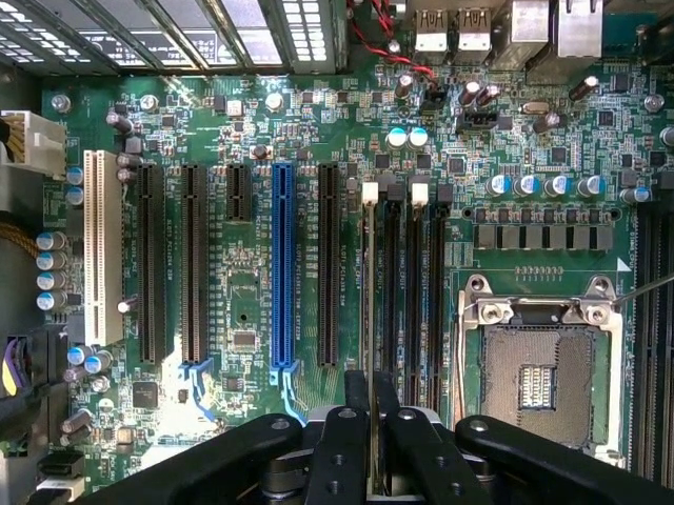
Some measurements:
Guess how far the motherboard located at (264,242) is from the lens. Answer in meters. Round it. 0.19 m
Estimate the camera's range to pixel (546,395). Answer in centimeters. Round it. 19 cm
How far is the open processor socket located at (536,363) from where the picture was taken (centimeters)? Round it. 19 cm
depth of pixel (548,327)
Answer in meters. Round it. 0.19 m
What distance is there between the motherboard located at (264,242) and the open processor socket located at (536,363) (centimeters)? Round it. 14 cm
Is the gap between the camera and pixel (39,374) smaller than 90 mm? No
